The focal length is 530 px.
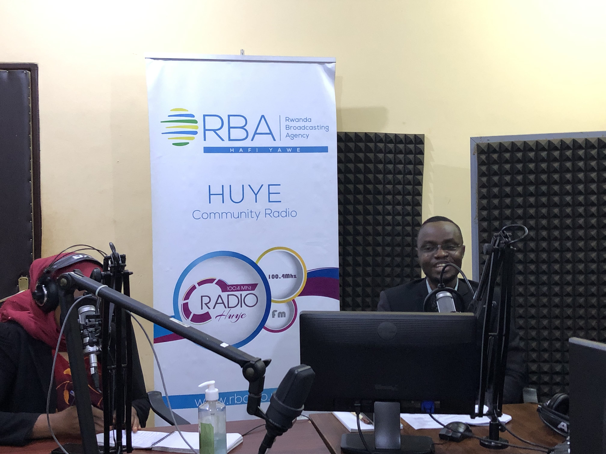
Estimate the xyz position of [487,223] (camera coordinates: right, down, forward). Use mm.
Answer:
(1045, -23, 3023)

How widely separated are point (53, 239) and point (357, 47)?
2.02 metres

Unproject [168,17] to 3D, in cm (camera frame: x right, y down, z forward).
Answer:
(-74, -115, 294)

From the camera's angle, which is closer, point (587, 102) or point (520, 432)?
point (520, 432)

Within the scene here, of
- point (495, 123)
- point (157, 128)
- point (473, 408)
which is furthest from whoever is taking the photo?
point (495, 123)

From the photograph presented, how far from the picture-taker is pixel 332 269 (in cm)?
268

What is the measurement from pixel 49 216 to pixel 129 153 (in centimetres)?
54

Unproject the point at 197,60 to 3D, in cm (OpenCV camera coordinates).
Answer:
(-51, -80, 258)

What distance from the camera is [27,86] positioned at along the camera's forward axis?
2.81 meters

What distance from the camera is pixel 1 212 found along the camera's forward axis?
2.80 meters

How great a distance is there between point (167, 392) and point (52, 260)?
1052 millimetres

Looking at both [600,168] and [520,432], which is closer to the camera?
[520,432]

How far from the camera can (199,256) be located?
2578mm

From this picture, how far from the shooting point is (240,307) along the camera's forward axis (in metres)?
2.60

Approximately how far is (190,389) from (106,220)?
3.43 feet

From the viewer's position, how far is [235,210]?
2.61m

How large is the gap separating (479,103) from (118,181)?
84.0 inches

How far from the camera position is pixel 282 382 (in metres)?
0.86

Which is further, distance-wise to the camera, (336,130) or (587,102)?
(587,102)

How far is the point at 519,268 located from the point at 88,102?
254 centimetres

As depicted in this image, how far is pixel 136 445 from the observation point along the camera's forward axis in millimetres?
1553

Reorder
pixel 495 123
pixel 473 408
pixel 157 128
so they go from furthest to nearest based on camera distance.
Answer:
1. pixel 495 123
2. pixel 157 128
3. pixel 473 408

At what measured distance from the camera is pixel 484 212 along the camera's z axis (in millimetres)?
3025
